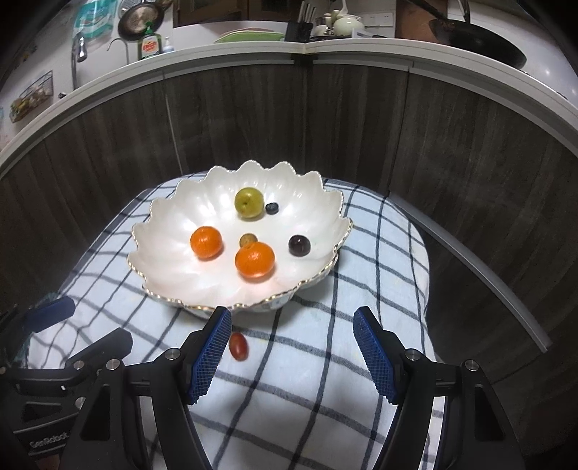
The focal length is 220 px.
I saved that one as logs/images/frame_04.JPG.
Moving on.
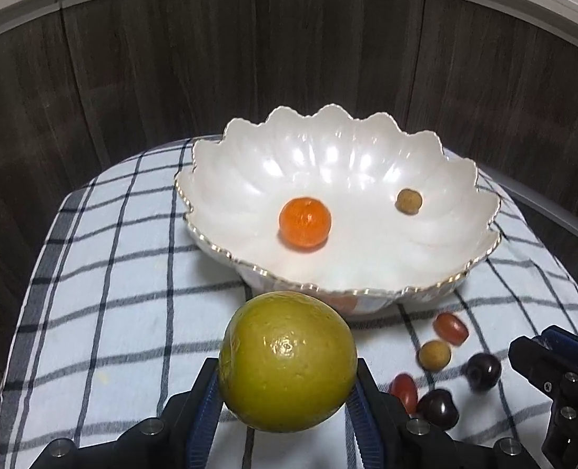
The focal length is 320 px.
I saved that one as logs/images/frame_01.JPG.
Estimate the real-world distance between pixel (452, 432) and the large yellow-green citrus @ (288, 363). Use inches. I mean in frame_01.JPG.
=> 6.4 inches
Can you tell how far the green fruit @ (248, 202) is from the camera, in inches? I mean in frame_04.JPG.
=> 12.9 inches
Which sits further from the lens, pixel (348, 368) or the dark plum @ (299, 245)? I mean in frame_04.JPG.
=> the dark plum @ (299, 245)
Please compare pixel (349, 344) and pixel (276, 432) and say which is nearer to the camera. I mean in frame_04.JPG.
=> pixel (276, 432)
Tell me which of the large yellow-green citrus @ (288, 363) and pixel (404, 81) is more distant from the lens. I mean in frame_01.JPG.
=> pixel (404, 81)
